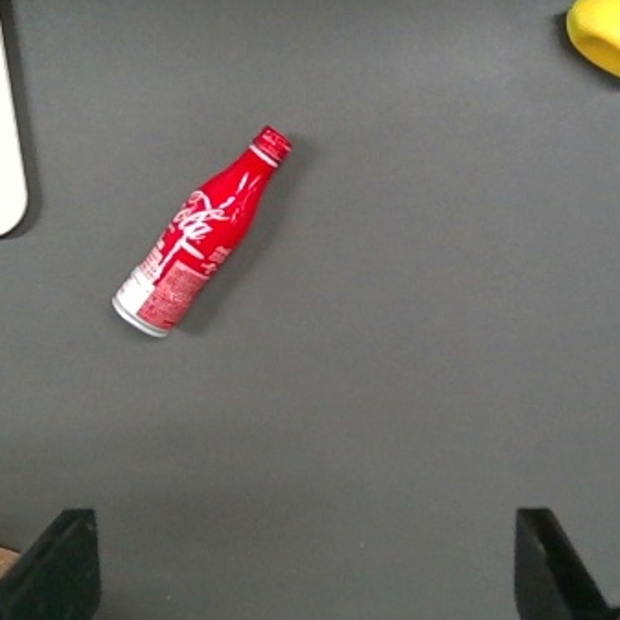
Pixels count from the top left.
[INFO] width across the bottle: 49 millimetres
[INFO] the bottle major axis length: 187 millimetres
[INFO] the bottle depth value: 542 millimetres
